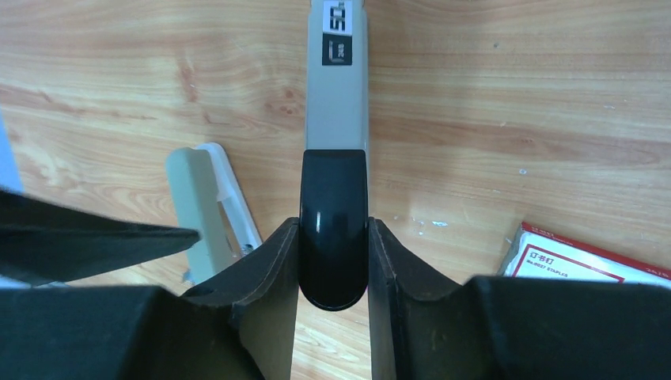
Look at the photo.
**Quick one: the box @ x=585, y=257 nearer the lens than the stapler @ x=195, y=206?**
Yes

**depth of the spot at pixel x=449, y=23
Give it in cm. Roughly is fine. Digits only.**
17

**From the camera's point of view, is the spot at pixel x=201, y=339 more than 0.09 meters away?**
No

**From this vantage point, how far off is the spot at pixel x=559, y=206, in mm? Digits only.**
172

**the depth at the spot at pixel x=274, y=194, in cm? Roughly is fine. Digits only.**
25

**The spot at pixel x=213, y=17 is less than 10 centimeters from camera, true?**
No

